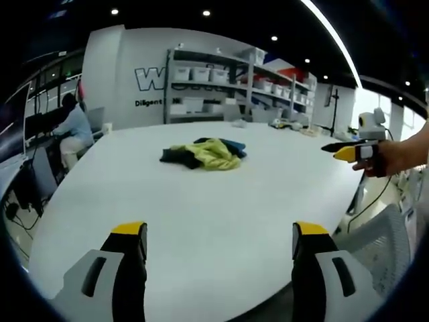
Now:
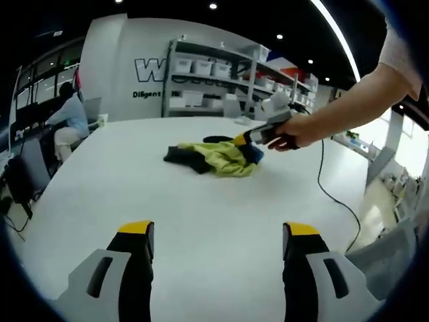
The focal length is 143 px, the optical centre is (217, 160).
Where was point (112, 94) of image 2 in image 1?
[115, 104]
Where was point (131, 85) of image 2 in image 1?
[133, 94]
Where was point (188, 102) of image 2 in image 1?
[189, 108]
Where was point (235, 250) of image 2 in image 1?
[213, 228]
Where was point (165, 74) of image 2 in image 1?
[165, 82]
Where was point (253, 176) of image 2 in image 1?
[239, 169]
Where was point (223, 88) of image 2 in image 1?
[223, 93]
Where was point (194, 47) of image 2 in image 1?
[191, 54]
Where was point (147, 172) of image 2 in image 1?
[147, 170]
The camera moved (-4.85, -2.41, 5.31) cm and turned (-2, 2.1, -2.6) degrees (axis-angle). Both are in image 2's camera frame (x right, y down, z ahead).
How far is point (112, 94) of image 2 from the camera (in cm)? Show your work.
In image 1: (115, 104)
Lens distortion: too large to triangulate
Depth by eye ≈ 179.1 cm
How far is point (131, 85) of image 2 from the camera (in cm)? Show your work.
In image 1: (133, 94)
Lens distortion: too large to triangulate
Depth by eye ≈ 191.9 cm
